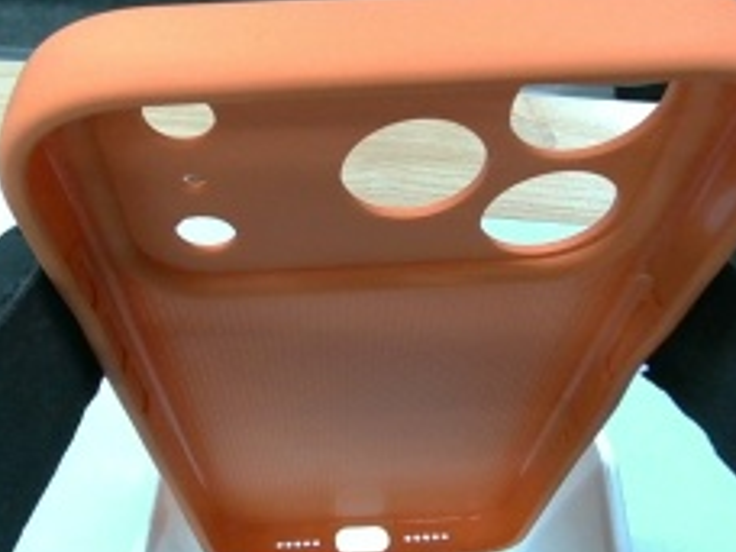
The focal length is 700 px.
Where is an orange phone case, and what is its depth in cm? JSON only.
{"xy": [405, 298], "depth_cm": 8.7}
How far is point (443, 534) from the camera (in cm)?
16.2
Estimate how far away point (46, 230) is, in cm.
6.6
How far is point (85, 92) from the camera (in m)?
0.055
